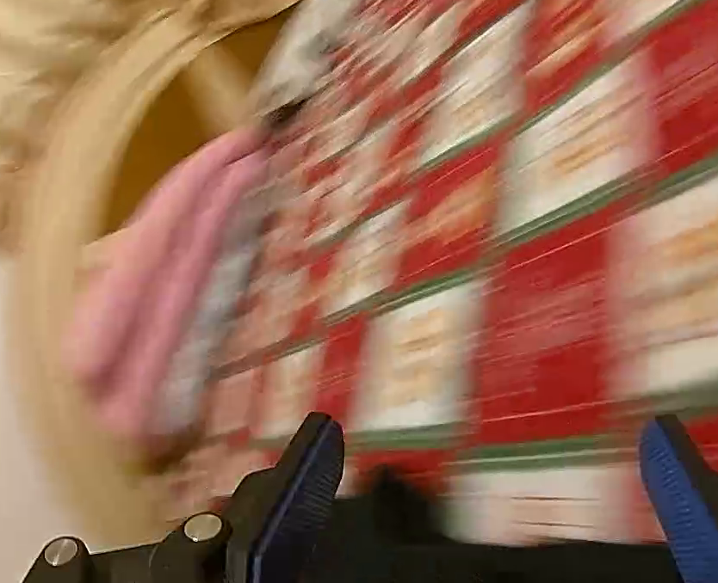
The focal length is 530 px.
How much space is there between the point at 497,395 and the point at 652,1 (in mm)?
234

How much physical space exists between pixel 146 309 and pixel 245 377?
27.6 centimetres

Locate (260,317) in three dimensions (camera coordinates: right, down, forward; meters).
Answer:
(-0.125, 0.032, 0.657)

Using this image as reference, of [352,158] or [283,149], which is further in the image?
[283,149]

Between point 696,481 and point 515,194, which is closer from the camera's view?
point 696,481

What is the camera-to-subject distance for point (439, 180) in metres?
0.360

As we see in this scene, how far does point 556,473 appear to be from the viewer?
179 millimetres

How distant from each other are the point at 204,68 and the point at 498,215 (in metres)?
1.295

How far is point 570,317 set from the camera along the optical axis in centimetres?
20.4

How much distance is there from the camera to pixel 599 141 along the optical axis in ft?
0.754

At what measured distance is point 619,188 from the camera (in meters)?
0.207

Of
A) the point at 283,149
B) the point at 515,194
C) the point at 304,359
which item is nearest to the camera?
the point at 515,194

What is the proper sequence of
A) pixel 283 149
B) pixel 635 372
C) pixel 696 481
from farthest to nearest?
pixel 283 149
pixel 635 372
pixel 696 481

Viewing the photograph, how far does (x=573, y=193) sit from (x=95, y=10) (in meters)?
1.527

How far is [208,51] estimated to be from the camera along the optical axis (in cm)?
134.0

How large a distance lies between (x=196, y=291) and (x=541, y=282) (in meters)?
0.683

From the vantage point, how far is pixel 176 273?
820mm

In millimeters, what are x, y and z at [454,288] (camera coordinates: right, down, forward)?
(52, -2, 286)

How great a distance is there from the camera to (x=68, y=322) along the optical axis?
1.057 m

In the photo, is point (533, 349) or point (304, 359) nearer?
point (533, 349)

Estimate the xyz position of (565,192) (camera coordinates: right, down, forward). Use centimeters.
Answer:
(9.8, -4.9, 23.8)

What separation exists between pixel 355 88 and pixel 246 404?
1.524 ft

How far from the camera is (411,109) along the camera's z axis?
48.0cm
